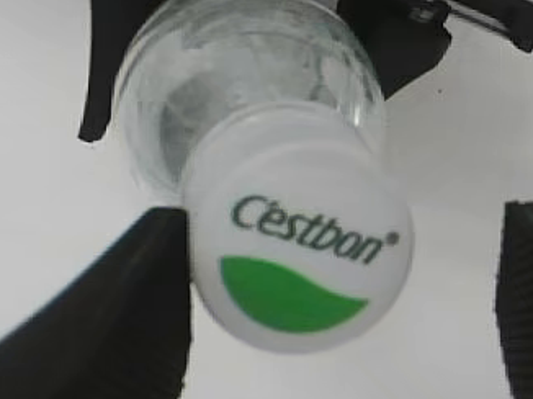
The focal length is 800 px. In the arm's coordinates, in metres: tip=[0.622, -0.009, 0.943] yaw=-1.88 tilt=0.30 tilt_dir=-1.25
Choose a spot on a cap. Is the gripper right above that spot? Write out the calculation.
Cap: at (296, 224)
Going straight down, the gripper lands at: (351, 265)
Offset right in the picture ≈ -0.011 m
Offset up in the picture ≈ 0.015 m
Picture right, in the arm's axes = (cos(yaw), sin(yaw)) = (cos(-1.88), sin(-1.88)) = (-0.304, -0.953)
Picture up, in the arm's axes = (-sin(yaw), cos(yaw)) = (0.953, -0.304)
Move = offset right × picture right + offset up × picture up = -0.011 × (-0.304, -0.953) + 0.015 × (0.953, -0.304) = (0.018, 0.006) m
Goal = tip + move = (0.622, -0.009) + (0.018, 0.006) = (0.640, -0.003) m
Length of the move = √(0.018² + 0.006²) = 0.019 m
Lined up (within 0.02 m)? 0.019 < 0.02, so yes
